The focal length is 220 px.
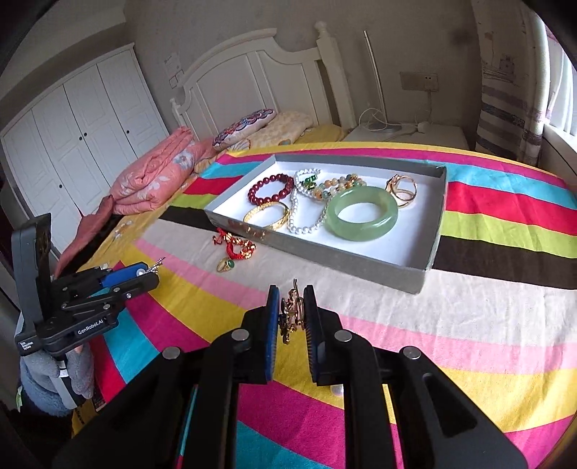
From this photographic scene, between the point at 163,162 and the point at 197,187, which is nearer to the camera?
the point at 197,187

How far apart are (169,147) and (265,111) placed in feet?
1.915

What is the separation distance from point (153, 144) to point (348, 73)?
200.1 cm

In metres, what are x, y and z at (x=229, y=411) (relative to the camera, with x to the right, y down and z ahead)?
(-0.016, 0.046, 0.045)

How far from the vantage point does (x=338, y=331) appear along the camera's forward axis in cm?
7.8

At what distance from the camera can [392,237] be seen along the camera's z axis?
0.201 m

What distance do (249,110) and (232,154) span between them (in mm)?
873

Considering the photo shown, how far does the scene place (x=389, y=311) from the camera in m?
0.152

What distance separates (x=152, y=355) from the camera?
180mm

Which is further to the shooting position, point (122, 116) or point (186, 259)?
point (122, 116)

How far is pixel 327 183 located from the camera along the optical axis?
0.967 ft

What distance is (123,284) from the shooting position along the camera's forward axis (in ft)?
0.537

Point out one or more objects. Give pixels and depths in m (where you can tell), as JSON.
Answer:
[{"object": "red bead bracelet", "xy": [271, 188]}, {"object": "green bangle", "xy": [362, 213]}, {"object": "gold bangle", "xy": [267, 217]}, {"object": "grey tray", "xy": [325, 254], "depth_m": 0.189}, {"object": "dark beaded pin brooch", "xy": [290, 314], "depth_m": 0.115}]

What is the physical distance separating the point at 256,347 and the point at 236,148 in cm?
102.0

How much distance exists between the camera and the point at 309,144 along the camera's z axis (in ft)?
1.528

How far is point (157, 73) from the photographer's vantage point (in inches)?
54.38

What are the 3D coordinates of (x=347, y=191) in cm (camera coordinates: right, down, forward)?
(6.7, -5.5, 24.7)

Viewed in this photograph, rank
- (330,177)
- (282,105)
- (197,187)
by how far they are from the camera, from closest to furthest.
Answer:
(330,177)
(197,187)
(282,105)
